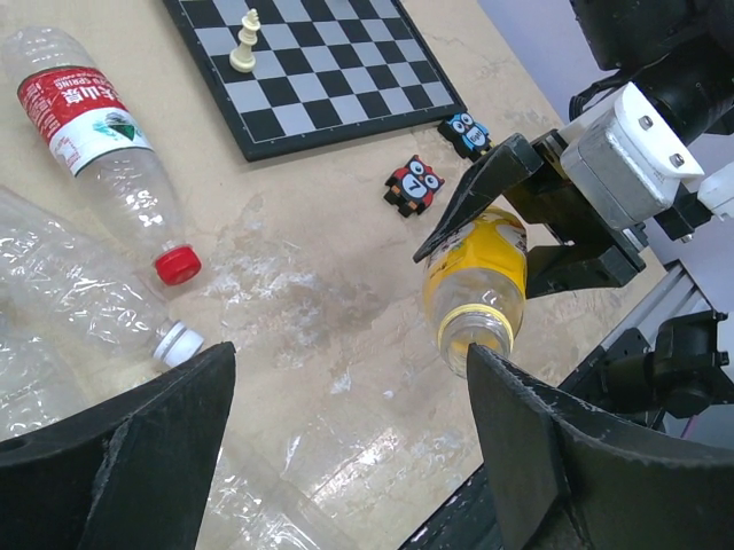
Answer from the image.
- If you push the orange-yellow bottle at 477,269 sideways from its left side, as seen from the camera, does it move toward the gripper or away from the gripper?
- Away from the gripper
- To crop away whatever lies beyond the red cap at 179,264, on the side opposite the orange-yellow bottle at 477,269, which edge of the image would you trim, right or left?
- Left
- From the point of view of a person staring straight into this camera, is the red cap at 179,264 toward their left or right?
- Right
